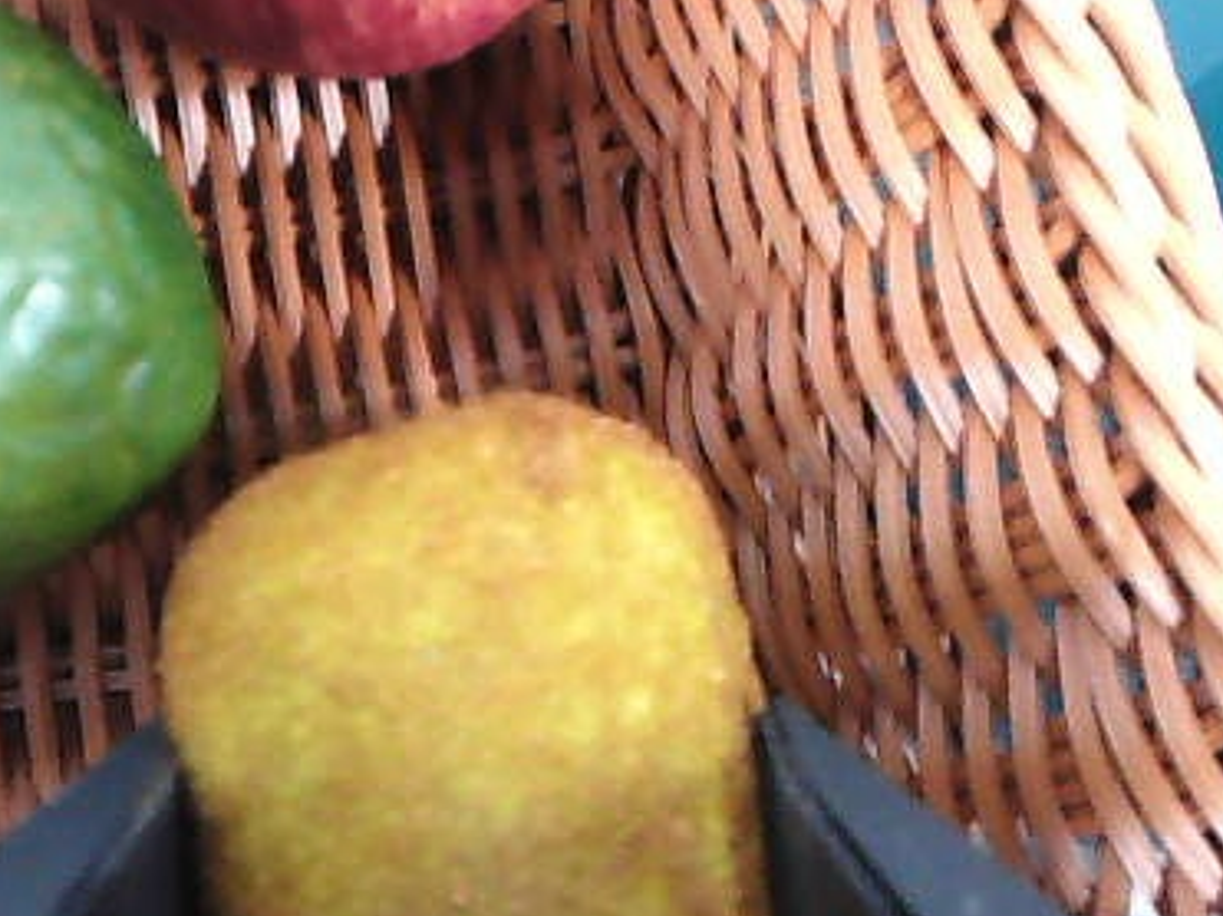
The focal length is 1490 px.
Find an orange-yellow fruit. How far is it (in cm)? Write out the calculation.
Pixel: (463, 683)
Edge pixels: (199, 801), (752, 782)
Apparent span = √((752 - 199)² + (801 - 782)²) = 553 px
Real span ≈ 4.0 cm
Depth = focal length · real span / apparent span = 1490 · 4.0 / 553 = 10.8 cm
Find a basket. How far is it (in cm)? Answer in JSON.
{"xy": [829, 189], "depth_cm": 14.5}
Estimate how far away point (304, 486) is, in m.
0.115
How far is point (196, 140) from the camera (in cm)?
16.5
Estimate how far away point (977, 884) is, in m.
0.091
